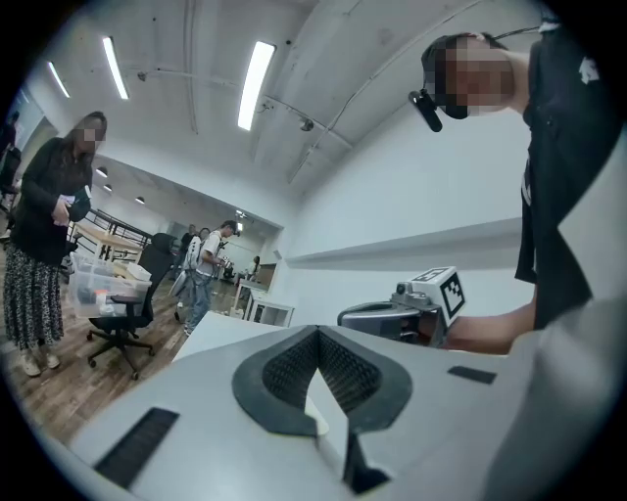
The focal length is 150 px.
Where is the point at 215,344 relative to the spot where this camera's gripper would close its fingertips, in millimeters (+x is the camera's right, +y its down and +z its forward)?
(-432, 348, 388)

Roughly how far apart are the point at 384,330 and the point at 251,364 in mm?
152

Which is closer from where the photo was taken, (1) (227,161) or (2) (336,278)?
(2) (336,278)

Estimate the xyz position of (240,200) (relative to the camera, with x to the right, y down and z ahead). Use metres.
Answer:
(-1.477, -1.032, 2.691)

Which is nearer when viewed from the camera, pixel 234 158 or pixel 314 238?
pixel 314 238

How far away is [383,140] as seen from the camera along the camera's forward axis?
1.267 m

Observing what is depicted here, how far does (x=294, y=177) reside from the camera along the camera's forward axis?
2.920 metres

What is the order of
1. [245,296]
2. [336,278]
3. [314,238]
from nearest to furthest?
1. [336,278]
2. [314,238]
3. [245,296]

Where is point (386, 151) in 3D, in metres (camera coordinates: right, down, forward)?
(0.696, -0.970, 1.180)

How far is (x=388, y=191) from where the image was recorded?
1019 mm

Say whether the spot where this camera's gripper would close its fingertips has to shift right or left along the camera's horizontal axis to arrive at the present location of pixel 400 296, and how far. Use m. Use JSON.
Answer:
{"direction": "right", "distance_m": 0.132}

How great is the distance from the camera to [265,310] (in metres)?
2.731

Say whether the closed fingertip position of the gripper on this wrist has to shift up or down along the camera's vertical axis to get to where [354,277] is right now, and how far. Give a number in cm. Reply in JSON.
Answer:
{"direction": "down", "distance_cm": 17.8}

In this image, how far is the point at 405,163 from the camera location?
3.074ft

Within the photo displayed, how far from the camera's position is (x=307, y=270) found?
2148mm

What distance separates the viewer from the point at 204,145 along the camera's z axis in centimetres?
234.1

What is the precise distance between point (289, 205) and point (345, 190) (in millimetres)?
1773

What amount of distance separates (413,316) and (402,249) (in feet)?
3.061

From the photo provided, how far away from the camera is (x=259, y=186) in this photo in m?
2.884

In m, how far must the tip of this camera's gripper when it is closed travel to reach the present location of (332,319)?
1.342

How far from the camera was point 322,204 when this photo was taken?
6.927 feet

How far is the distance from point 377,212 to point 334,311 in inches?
37.50

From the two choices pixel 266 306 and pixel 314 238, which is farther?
pixel 266 306

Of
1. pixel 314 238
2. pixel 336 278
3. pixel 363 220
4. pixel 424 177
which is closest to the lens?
pixel 424 177

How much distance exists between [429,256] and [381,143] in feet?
4.282

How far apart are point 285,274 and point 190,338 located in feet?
7.918

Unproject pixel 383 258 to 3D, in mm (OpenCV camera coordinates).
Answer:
(529, 57, 1065)
